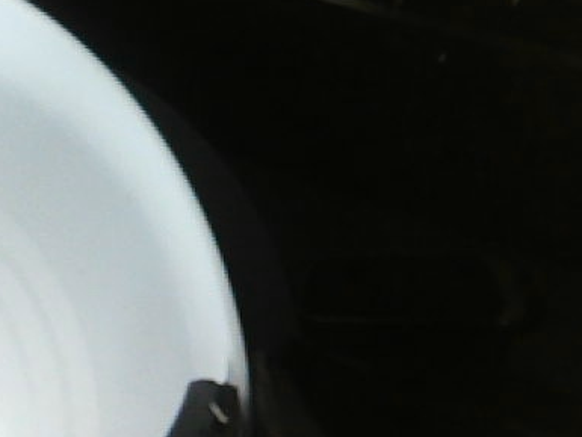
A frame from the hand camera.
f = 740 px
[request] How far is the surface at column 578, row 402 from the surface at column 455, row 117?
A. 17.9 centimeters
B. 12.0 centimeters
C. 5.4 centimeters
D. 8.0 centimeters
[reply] C.
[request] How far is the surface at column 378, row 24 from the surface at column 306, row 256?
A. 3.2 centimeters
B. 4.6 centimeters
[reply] B.
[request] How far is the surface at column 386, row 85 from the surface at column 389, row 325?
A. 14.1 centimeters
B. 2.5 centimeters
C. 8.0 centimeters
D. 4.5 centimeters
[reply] D.
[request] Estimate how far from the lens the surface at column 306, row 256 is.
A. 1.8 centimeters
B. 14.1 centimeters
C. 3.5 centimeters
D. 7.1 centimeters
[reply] B.
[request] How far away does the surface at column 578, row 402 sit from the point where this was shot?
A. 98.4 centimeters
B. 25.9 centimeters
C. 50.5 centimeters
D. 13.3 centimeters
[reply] D.
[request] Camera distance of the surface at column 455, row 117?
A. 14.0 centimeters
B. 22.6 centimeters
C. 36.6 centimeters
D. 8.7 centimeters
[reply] A.
